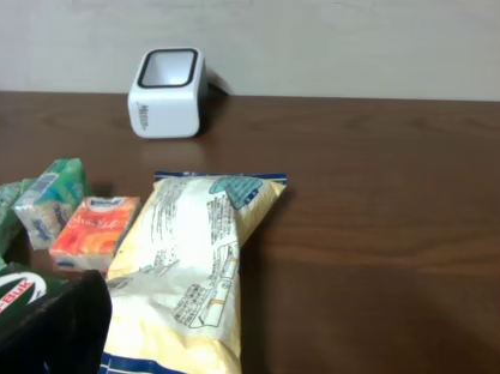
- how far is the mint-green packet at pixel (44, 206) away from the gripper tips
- Estimated at 0.308 m.
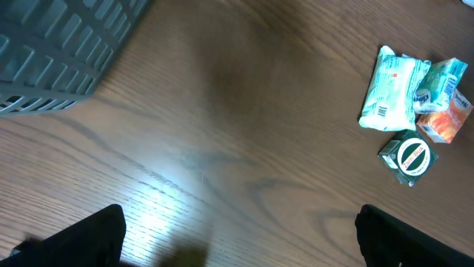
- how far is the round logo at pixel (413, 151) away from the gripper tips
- Estimated at 0.367 m.
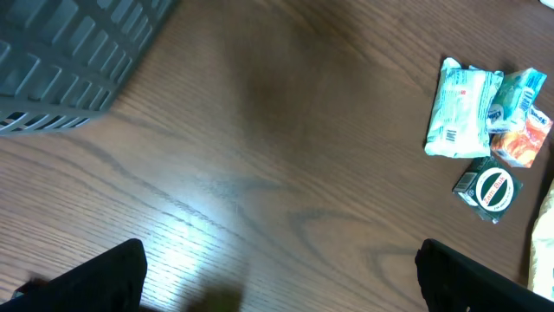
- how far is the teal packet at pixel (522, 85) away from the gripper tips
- Estimated at 0.391 m.
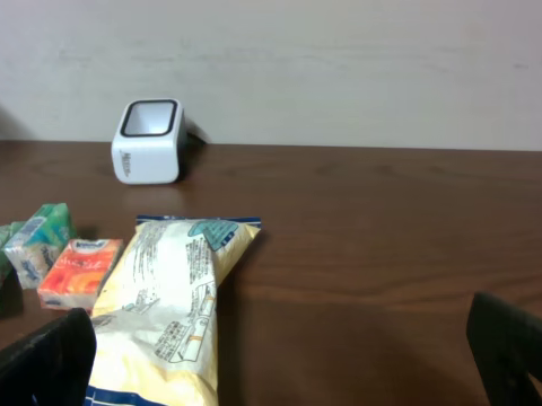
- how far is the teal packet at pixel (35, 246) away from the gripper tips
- Estimated at 0.310 m.
